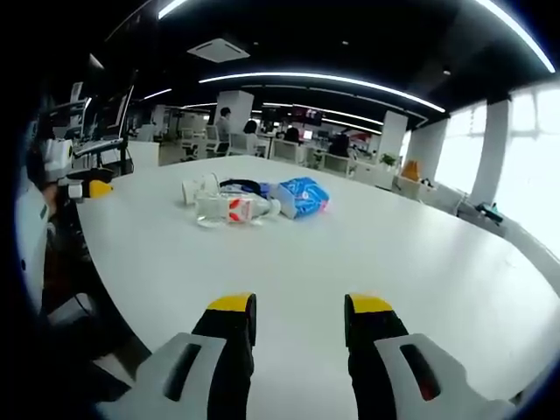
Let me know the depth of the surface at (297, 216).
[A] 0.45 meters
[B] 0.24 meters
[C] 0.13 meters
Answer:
[A]
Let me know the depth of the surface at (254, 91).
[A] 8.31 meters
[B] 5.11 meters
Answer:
[B]
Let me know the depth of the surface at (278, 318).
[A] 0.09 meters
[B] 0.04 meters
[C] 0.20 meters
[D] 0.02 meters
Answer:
[C]
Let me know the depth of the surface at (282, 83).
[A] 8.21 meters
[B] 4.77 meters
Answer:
[B]
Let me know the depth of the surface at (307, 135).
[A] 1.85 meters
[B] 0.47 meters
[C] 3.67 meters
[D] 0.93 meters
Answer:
[C]
